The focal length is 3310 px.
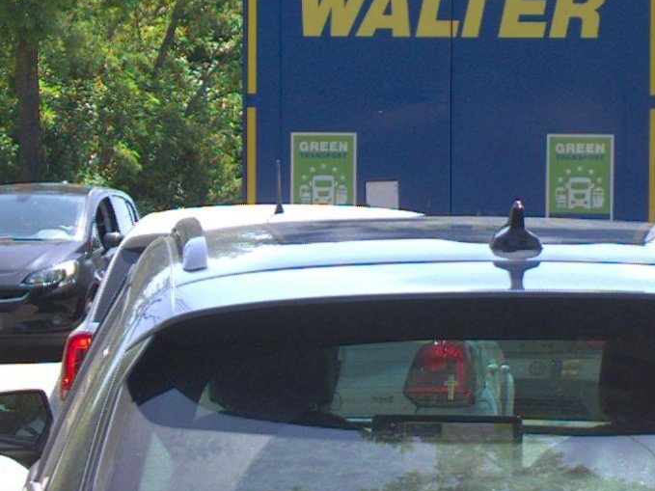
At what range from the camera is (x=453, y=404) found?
4.37 metres

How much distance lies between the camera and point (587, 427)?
4.29 m

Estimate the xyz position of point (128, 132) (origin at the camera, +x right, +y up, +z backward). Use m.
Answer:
(-3.23, 1.82, -53.56)

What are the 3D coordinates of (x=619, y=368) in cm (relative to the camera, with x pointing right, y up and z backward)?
(38, -16, -431)

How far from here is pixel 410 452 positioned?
4.22 m

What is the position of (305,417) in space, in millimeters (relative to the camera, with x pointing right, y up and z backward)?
(-30, -224, -4342)

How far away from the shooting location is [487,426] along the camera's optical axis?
167 inches

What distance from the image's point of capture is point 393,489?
4124 mm

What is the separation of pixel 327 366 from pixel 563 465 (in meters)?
0.37

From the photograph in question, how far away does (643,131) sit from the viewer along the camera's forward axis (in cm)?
1980

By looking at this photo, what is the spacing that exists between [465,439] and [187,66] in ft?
173

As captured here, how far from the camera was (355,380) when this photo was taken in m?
4.40

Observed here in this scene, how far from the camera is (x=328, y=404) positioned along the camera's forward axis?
435cm

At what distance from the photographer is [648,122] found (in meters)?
19.8
